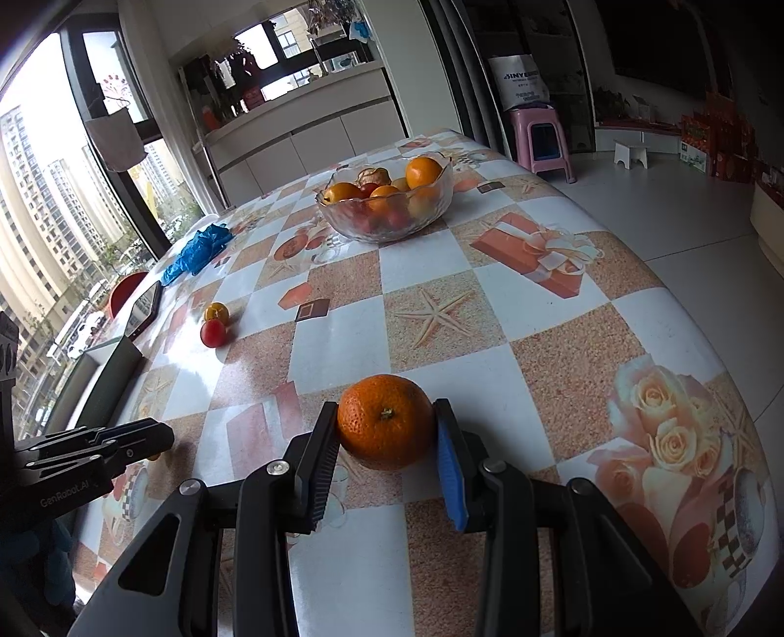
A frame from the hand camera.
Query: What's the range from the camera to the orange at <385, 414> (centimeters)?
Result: about 10.0 centimetres
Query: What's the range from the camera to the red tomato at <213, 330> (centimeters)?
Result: about 21.5 centimetres
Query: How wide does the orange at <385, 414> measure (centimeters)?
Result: about 3.5 centimetres
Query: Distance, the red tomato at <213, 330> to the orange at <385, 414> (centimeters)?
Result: about 18.2 centimetres
